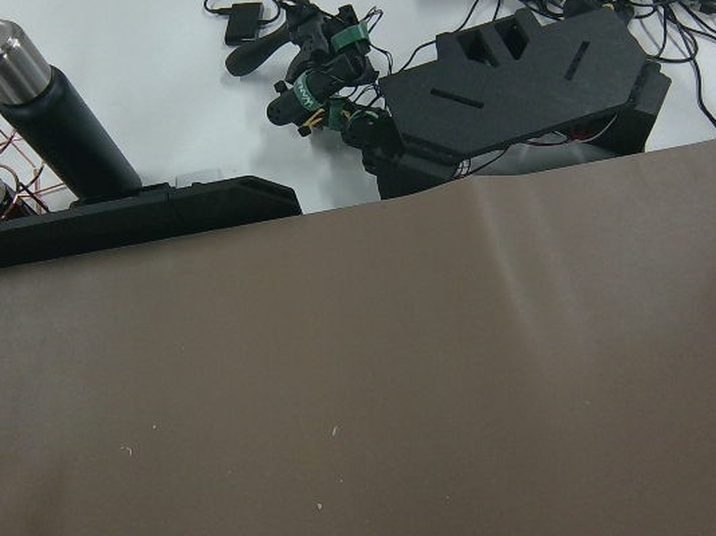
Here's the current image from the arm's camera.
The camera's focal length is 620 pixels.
1. Which of the spot at (701, 6) and the spot at (394, 251) is the camera farther from? Tell me briefly.
Probably the spot at (701, 6).
2. Could you estimate how far the spot at (307, 330) is from the camera? Tell me briefly.
51.9 cm or so.
3. What depth would a depth sensor at the camera report for the spot at (585, 15)? Tell me briefly.
It's roughly 61.9 cm from the lens.
4. Please tell me the depth of the spot at (668, 417) as seen from the camera. Tell me briefly.
That's 45.6 cm.
5. Using depth, how far is the spot at (634, 318) from the spot at (668, 417)? Tell me briefly.
~7.9 cm
6. How far into the scene is the spot at (634, 318), counting from the camera? Tell me briefly.
Its depth is about 49.3 cm.
